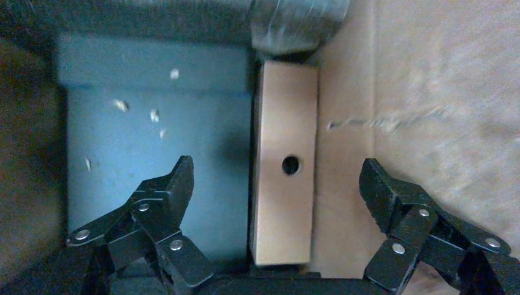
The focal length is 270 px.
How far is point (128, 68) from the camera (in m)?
0.209
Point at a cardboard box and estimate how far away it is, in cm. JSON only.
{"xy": [283, 163], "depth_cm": 21.7}
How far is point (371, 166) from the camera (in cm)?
13.9
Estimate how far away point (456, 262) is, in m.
0.092
